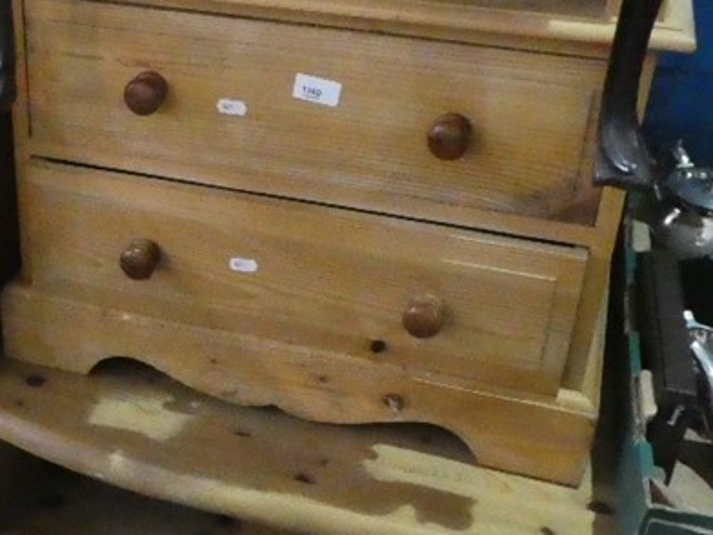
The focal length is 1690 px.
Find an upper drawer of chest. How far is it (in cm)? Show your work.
Pixel: (311, 108)
Edge pixels: (28, 75), (584, 146)
Size in the image = sqrt((584 - 28)^2 + (146 - 75)^2) = 561 px
True size ≈ 49.3 cm
Depth = focal length * true size / size in the image = 1690 * 49.3 / 561 = 148.5 cm
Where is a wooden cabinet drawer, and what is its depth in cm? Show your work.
Pixel: (310, 275)
Edge pixels: (26, 221), (572, 324)
Size in the image = sqrt((572 - 26)^2 + (324 - 221)^2) = 556 px
True size ≈ 51.1 cm
Depth = focal length * true size / size in the image = 1690 * 51.1 / 556 = 155.3 cm
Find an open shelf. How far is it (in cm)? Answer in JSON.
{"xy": [304, 475], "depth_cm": 156.8}
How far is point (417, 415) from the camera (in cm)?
157.6
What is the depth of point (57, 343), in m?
1.708
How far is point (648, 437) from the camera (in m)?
1.508
